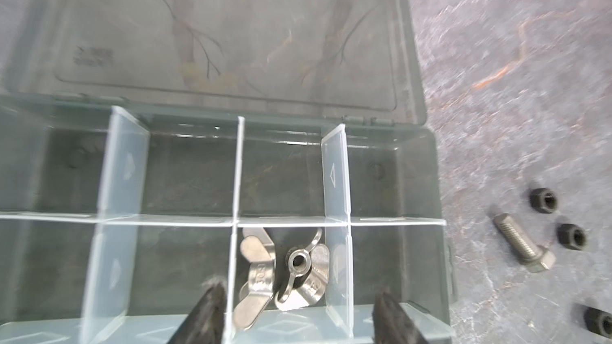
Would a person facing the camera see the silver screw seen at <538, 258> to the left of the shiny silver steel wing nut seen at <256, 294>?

Yes.

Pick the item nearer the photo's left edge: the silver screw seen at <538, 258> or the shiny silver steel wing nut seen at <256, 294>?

The shiny silver steel wing nut.

